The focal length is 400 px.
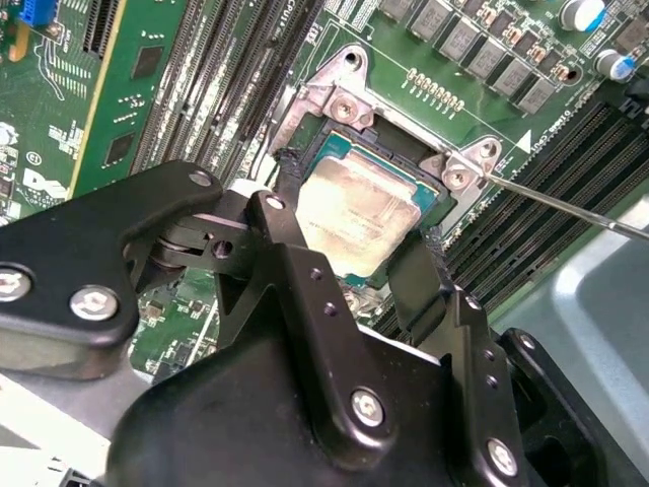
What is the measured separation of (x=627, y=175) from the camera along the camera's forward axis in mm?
140

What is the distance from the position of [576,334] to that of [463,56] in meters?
0.111

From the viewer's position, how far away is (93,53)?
116mm

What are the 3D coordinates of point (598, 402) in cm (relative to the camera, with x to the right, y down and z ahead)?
(9.2, 5.4, 13.3)

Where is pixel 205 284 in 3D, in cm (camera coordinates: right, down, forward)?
(-5.2, 1.9, 17.9)

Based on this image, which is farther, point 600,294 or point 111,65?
point 600,294

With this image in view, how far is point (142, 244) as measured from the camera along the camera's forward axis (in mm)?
83

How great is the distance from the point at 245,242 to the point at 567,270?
5.35 inches

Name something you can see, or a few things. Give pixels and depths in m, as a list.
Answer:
- cpu (360,208): 0.144 m

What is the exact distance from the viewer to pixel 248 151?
140 mm

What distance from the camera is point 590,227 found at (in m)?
0.156

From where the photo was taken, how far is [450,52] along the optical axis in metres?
0.116

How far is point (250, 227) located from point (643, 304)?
0.136 meters

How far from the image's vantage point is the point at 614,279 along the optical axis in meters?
0.151

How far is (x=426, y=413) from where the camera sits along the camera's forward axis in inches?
3.01

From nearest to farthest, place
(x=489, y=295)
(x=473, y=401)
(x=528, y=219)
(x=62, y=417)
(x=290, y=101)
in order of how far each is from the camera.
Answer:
(x=62, y=417) → (x=473, y=401) → (x=290, y=101) → (x=528, y=219) → (x=489, y=295)

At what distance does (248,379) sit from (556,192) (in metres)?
0.133

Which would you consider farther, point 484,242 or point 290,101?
point 484,242
